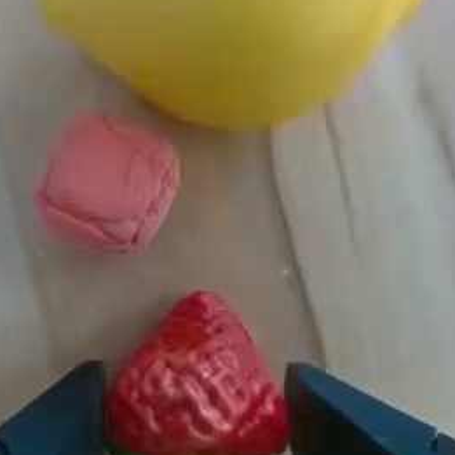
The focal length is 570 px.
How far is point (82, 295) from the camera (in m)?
0.114
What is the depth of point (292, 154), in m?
0.120
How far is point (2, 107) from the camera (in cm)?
11.3
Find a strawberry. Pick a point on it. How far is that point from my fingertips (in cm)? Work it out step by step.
Where the fingertips would meet: at (211, 385), depth: about 10.9 cm
Strawberry: at (196, 396), depth: about 9.0 cm
Forward = object depth - fingertip depth = 9.0 - 10.9 = -1.9 cm
Right of the fingertips: about -0.4 cm
Down from the fingertips: about -0.1 cm
Total distance = sqrt(forward^2 + right^2 + down^2) = sqrt((-1.9)^2 + (-0.4)^2 + (-0.1)^2) = 1.9 cm
